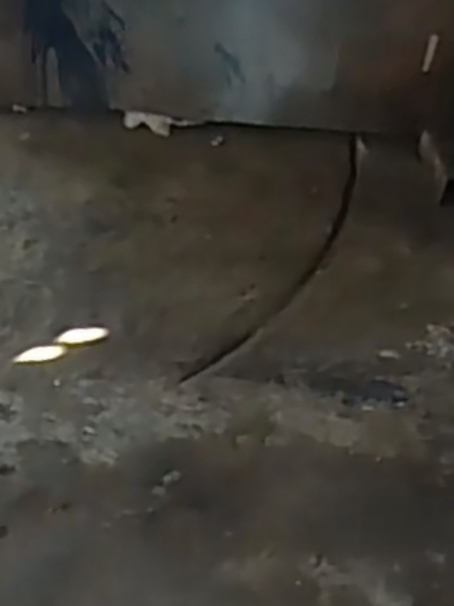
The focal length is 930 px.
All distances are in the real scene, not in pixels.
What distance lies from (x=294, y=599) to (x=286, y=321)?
48.7cm

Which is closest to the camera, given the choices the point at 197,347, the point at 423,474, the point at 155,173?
the point at 423,474

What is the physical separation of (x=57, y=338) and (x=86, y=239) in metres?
0.25

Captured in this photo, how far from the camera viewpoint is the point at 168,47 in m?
1.70

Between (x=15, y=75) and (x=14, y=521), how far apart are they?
96.4 cm

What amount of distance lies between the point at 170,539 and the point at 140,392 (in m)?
0.24

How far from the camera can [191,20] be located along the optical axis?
5.506ft

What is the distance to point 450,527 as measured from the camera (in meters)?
1.10

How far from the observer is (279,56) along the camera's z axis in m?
1.71

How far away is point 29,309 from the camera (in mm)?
1341

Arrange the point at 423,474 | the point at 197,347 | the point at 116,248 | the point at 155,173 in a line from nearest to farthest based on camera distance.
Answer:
the point at 423,474, the point at 197,347, the point at 116,248, the point at 155,173

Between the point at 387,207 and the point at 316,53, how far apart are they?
29.6cm

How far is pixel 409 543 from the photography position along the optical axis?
1085mm

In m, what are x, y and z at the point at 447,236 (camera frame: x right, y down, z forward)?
(0.366, -0.106, 1.611)

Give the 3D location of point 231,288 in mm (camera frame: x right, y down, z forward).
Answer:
(6, -19, 1403)

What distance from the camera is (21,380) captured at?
1.22m

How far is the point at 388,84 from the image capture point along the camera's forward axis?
5.702ft

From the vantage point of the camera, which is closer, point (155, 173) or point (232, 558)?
point (232, 558)

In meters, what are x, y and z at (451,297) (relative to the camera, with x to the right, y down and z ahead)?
(0.341, -0.004, 1.455)

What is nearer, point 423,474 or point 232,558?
point 232,558

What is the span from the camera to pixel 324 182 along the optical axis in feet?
5.57

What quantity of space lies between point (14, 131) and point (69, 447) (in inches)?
30.64

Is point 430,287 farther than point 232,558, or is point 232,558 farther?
point 430,287
